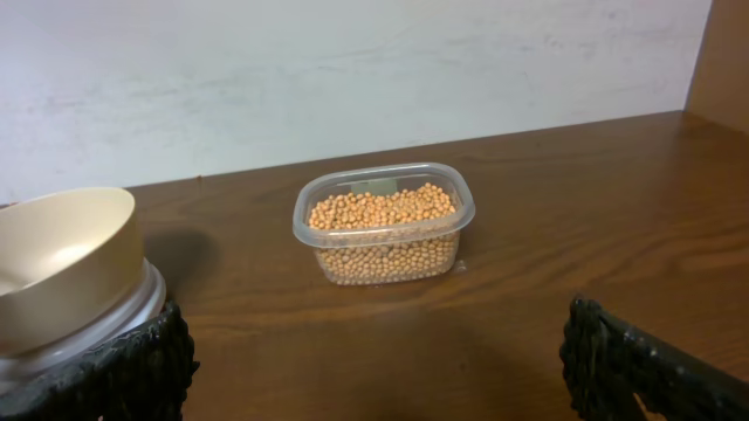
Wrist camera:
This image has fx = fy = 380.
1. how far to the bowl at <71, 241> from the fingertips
About 407 millimeters.
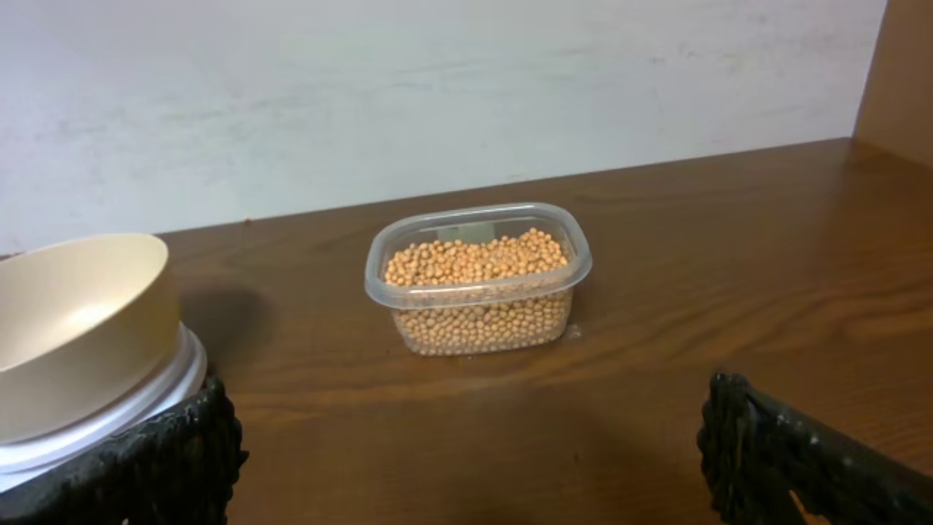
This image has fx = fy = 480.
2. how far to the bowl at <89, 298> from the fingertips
About 406 millimeters.
